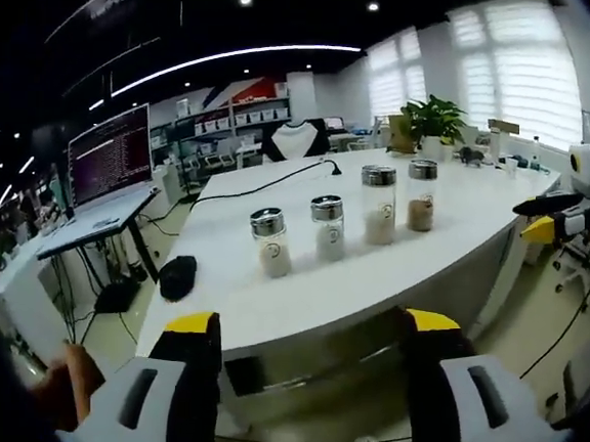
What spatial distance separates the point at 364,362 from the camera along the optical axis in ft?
2.612

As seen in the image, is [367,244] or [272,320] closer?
[272,320]

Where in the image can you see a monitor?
(110, 156)

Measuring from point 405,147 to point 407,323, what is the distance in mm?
1304

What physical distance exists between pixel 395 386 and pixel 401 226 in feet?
2.544

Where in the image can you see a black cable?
(265,184)

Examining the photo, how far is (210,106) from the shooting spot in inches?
179.76

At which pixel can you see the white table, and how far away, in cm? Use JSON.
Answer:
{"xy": [286, 304], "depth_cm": 24.8}

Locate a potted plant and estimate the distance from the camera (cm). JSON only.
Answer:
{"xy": [434, 120], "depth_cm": 86.1}

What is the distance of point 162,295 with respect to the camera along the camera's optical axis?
0.265m

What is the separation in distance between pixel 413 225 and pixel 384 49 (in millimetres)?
4325

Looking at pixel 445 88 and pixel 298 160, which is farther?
pixel 445 88

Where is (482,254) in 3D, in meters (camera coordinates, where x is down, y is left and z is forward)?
(0.062, -0.337, 0.275)

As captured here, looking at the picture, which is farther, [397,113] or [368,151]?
[397,113]

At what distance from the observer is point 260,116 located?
15.621 feet

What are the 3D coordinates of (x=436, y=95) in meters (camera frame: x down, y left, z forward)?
(-1.819, -1.989, 2.200)

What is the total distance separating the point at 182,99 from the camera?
4230 mm

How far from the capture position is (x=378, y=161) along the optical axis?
991 mm

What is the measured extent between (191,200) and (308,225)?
3884 mm

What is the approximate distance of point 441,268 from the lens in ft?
0.809

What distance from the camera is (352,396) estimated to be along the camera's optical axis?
650 millimetres
